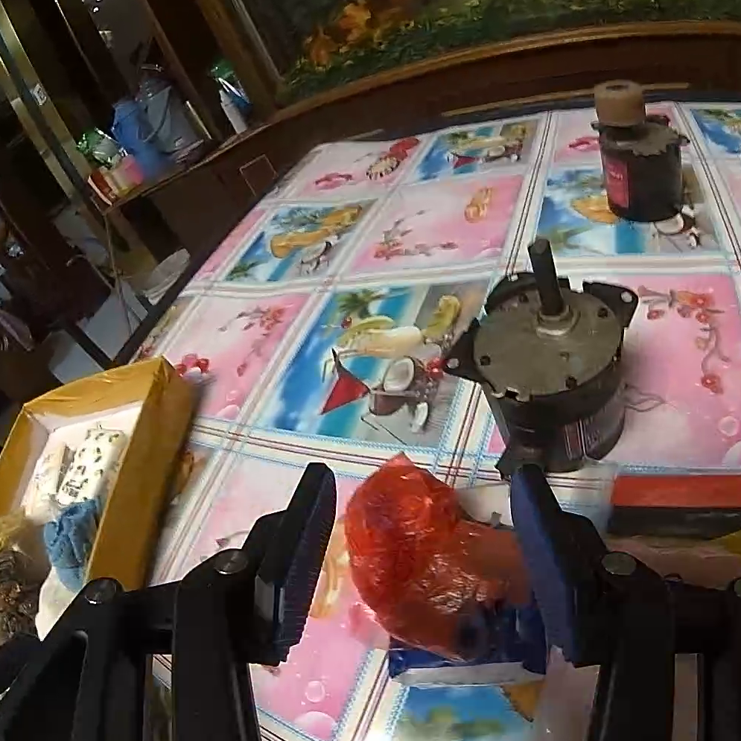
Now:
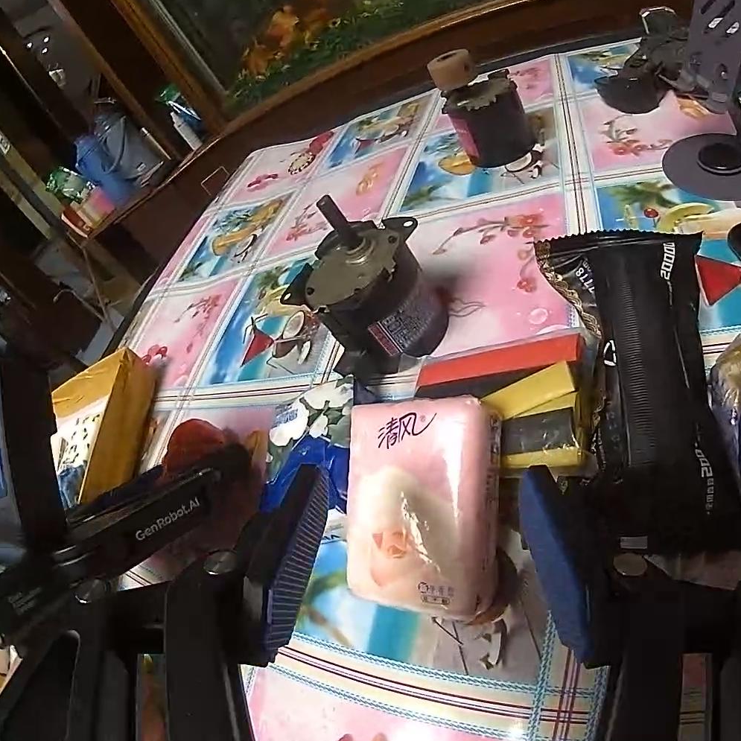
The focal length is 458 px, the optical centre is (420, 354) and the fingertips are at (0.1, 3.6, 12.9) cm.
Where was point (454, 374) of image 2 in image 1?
[670, 499]
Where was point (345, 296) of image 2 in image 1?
[555, 385]
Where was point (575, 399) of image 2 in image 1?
out of view
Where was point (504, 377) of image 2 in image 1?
[737, 513]
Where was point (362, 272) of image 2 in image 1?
[565, 352]
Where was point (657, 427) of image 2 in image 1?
out of view
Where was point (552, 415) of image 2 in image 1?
out of view
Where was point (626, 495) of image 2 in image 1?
out of view
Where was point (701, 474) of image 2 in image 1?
out of view
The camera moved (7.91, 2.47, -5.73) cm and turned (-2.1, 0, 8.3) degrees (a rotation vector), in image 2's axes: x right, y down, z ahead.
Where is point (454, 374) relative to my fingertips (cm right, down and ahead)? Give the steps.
In image 1: (670, 499)
Lens distortion: too large to triangulate
Depth ≈ 19.9 cm
Right of the camera = (x - centre x) · depth / focal length = (454 - 420) · 19.9 / 458 = 1.5 cm
Down from the camera = (y - centre y) · depth / focal length = (374 - 354) · 19.9 / 458 = 0.9 cm
Offset = (right, down, depth) - fingertips = (1.5, 0.9, 19.9) - (0.1, 3.6, 12.9) = (1.4, -2.7, 7.0) cm
If I closed now, would that point be between the fingertips? no
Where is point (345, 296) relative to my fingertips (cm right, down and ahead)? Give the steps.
In image 1: (555, 385)
Lens distortion: small
With the camera's turn undone = (555, 385) rotated by (2.1, 0, -8.3) degrees = (557, 348)
Disparity in x = 557 - 345 = 212 px
Pixels from centre = 557 - 420 = 137 px
Depth = (focal length · move right - pixels from centre · move ahead) / disparity = (458 · 7.91 - 137 · (-5.73)) / 212 = (3622.78 - (-785.01)) / 212 = 4407.79 / 212 = 20.8 cm
Right of the camera = (x - centre x) · depth / focal length = (345 - 420) · 20.8 / 458 = -3.4 cm
Down from the camera = (y - centre y) · depth / focal length = (296 - 354) · 20.8 / 458 = -2.6 cm
Offset = (right, down, depth) - fingertips = (-3.4, -2.6, 20.8) - (0.1, 3.6, 12.9) = (-3.5, -6.2, 7.9) cm
If I closed now, would that point be between the fingertips? no
